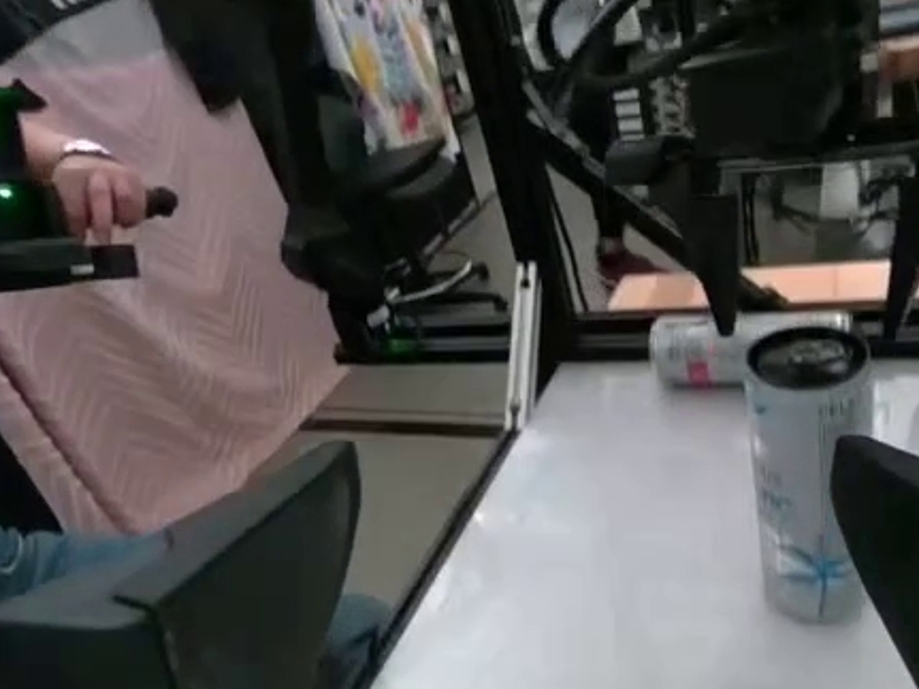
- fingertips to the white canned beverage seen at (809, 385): 0.225 m
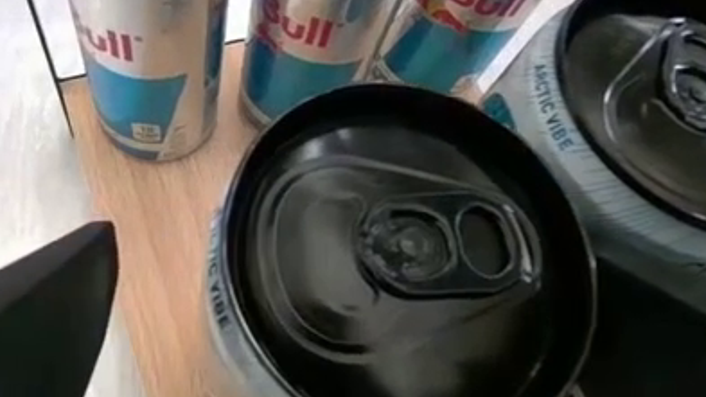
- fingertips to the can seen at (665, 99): 0.068 m
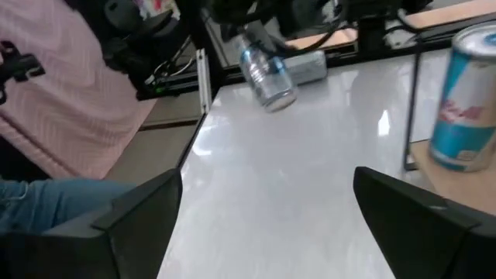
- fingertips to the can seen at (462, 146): 0.235 m
